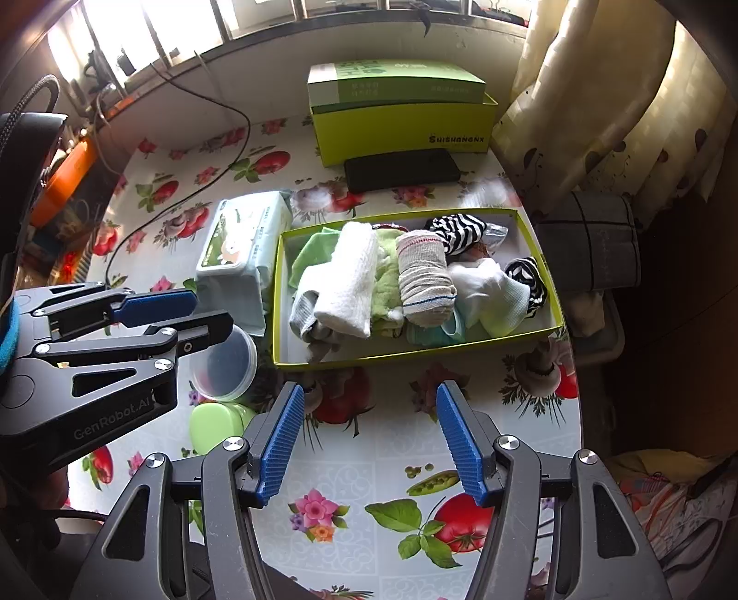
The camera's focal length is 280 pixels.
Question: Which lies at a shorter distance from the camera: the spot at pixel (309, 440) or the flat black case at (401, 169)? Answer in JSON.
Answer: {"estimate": "spot at pixel (309, 440)"}

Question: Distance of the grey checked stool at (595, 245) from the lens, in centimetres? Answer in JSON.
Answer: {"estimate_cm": 47.2}

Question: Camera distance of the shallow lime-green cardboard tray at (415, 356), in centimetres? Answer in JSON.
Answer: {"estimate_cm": 24.3}

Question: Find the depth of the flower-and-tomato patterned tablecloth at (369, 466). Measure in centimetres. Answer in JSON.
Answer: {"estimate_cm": 23.2}

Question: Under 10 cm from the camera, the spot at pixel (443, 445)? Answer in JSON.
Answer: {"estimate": false}

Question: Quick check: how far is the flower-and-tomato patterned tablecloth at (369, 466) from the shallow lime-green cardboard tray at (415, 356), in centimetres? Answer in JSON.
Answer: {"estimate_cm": 11.1}

